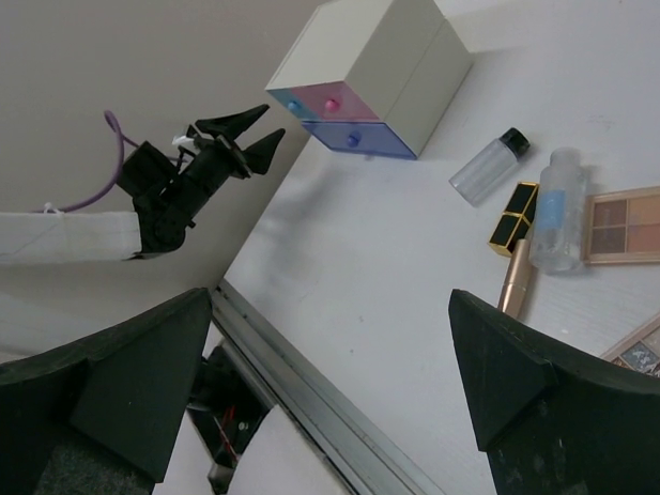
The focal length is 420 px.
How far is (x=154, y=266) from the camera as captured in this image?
2.678 ft

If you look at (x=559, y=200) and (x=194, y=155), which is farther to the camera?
(x=194, y=155)

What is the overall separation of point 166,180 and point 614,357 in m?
0.551

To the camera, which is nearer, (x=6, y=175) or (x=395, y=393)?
(x=395, y=393)

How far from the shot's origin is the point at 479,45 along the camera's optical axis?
0.611m

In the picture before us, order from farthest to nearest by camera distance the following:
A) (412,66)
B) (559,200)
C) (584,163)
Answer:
(412,66) → (584,163) → (559,200)

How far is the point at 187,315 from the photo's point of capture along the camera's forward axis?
0.132 m

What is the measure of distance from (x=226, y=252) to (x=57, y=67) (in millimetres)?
424

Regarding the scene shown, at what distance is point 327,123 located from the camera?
0.649 metres

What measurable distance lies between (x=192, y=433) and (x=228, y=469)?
125mm

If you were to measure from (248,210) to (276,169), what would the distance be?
10.6cm

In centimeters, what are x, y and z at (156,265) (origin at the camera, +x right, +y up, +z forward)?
(-33.4, -3.5, 81.9)

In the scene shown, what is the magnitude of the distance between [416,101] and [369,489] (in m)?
0.468

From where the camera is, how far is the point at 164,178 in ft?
1.916

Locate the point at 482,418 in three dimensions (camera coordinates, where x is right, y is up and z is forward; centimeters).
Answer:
(4.1, -4.6, 11.1)

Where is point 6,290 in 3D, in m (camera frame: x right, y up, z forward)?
(-0.530, -0.070, 0.700)

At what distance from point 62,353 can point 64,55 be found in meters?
0.757

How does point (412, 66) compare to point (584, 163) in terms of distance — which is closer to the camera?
point (584, 163)

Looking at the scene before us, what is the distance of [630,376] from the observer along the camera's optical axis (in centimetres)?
7.1

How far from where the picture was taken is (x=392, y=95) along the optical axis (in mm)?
533

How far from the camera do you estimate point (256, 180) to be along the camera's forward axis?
88.8cm

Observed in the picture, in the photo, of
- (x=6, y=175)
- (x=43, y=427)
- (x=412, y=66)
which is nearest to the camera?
(x=43, y=427)

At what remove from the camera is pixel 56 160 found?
27.37 inches
